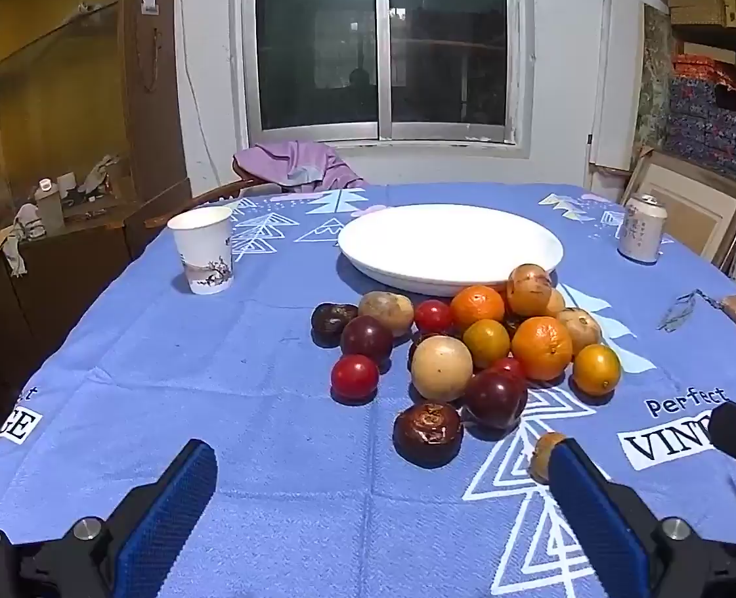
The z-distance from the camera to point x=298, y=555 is 7 inches.
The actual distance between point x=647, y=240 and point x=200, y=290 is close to 23 inches.
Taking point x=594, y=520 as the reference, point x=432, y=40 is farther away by 52 inches.
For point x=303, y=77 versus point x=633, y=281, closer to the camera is point x=633, y=281.
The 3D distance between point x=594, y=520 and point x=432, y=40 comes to 69 inches.
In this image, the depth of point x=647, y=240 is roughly 18 inches.
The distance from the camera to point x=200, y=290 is 17 inches.
